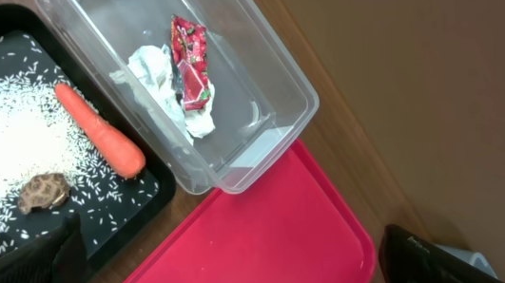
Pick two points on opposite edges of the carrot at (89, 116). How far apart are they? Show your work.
Physical span ≈ 13.2 cm
Edge pixels: (62, 84), (138, 173)
Span in the image = √((138 - 62)² + (173 - 84)²) = 117 px
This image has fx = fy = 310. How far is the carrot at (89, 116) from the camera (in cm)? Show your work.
Depth = focal length × physical span / span in the image = 310 × 13.2 / 117 = 35.0 cm
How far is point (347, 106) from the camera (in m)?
0.58
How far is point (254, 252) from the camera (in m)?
0.43
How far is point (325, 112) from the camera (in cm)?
55.3
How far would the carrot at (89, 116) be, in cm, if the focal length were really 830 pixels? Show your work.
Depth = focal length × physical span / span in the image = 830 × 13.2 / 117 = 93.6 cm
